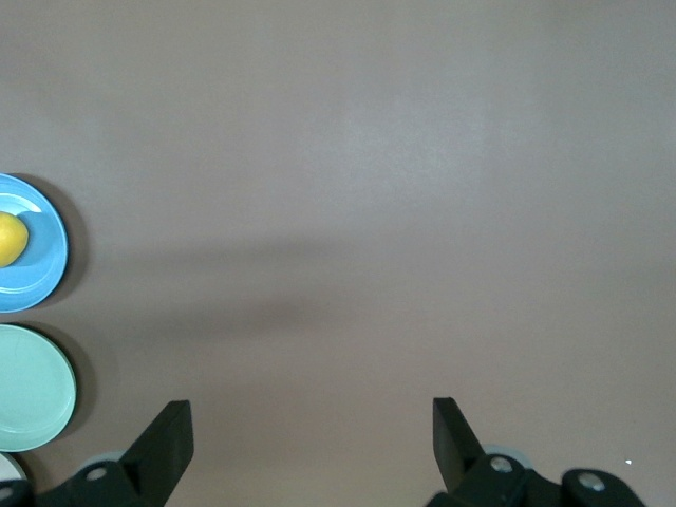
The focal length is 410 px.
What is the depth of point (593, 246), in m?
0.59
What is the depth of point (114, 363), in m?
0.62
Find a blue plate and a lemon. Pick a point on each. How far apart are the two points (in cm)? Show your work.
Blue plate: pixel (29, 280), depth: about 58.5 cm
Lemon: pixel (13, 229), depth: about 53.6 cm
Gap in the image plane: about 7.2 cm
Depth gap = 58.5 - 53.6 = 4.9 cm
Total distance = sqrt(gap in the image plane^2 + depth gap^2) = sqrt(7.2^2 + 4.9^2) = 8.7 cm
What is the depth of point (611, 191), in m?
0.58
